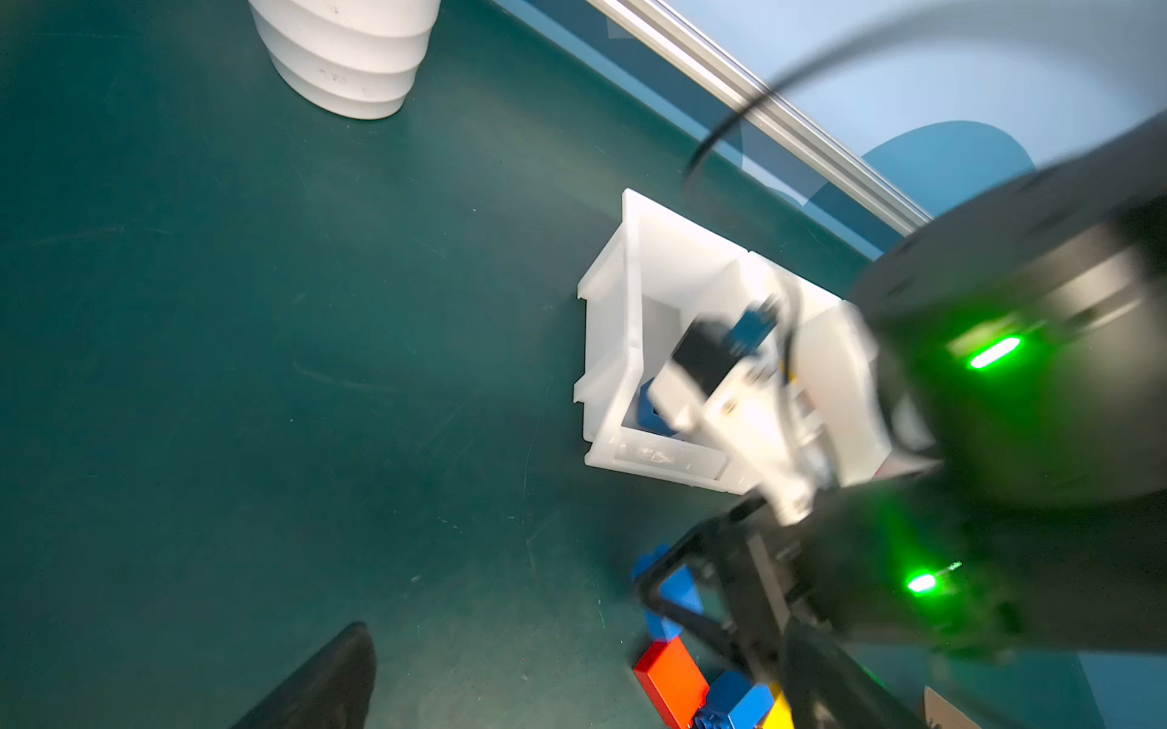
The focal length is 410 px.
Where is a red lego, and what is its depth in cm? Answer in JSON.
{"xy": [670, 677], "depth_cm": 24.5}
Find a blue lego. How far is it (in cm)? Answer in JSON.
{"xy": [739, 702], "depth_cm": 23.9}
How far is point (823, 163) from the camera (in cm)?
52.4
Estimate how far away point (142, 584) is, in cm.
16.8
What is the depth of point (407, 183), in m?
0.29
